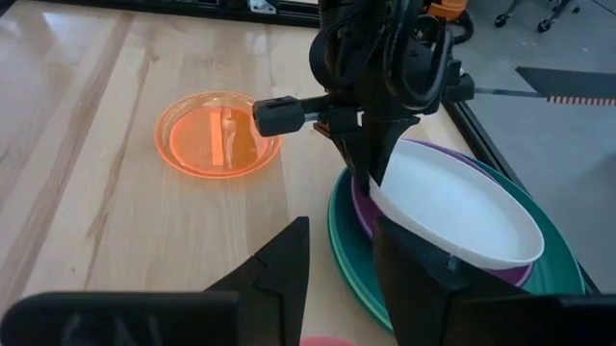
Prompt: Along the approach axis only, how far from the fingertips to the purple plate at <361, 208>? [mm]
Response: 175 millimetres

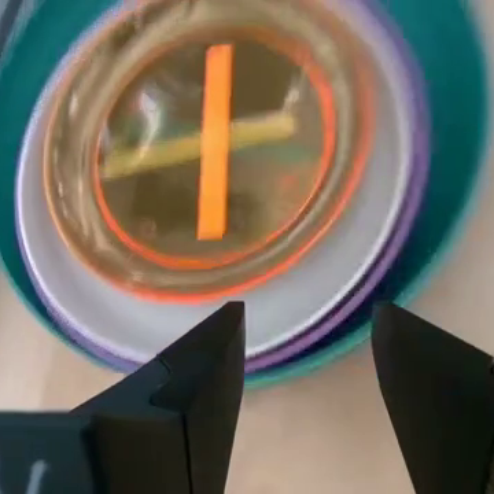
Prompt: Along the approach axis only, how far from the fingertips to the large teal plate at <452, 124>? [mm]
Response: 101 millimetres

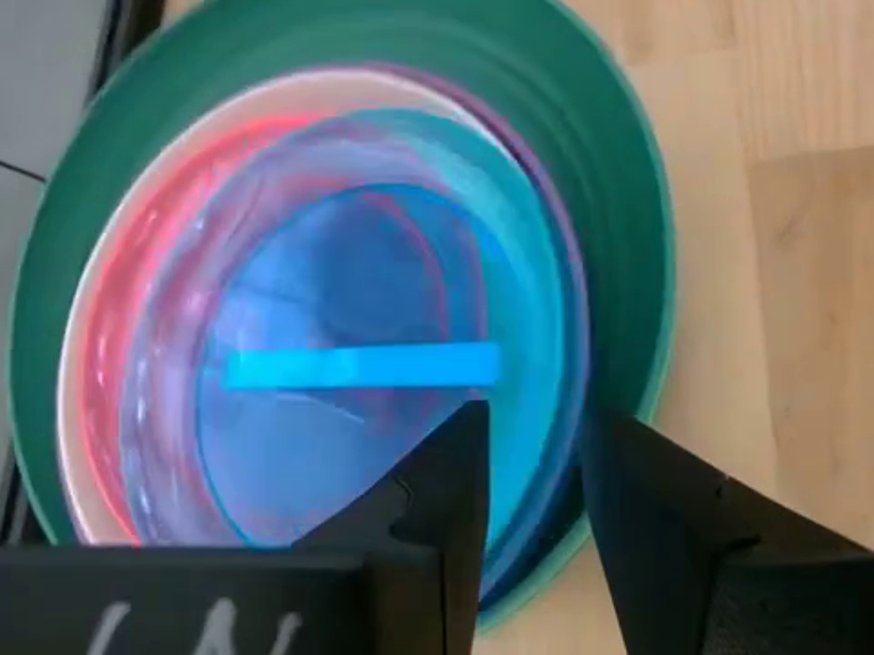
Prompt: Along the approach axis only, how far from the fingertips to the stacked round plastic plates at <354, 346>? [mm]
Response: 84 millimetres

